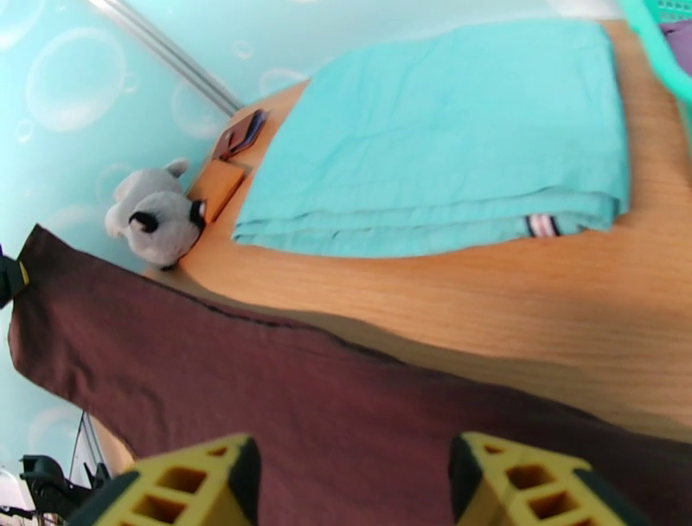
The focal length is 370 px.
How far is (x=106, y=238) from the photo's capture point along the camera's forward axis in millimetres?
591

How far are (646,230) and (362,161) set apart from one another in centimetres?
21.7

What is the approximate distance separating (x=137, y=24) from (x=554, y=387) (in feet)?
2.89

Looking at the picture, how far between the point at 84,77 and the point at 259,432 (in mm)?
746

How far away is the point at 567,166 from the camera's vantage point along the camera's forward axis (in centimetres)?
16.0

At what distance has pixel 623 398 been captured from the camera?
0.428 feet

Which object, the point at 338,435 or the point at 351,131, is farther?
the point at 351,131

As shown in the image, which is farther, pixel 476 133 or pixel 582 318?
pixel 476 133

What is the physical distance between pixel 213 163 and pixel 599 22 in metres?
0.61

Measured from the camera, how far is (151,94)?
0.60 meters

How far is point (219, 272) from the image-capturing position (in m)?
0.40

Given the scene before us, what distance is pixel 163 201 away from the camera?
0.44m

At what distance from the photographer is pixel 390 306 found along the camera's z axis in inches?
9.46

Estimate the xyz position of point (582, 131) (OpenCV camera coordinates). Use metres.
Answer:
(0.132, -0.083, 0.169)

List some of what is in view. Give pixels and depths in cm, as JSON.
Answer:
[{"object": "trousers", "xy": [347, 415], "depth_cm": 19.8}]

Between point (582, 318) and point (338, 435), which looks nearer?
point (582, 318)

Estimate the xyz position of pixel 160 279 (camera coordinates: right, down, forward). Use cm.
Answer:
(-31.0, 0.9, 51.4)

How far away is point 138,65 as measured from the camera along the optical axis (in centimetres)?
56.3
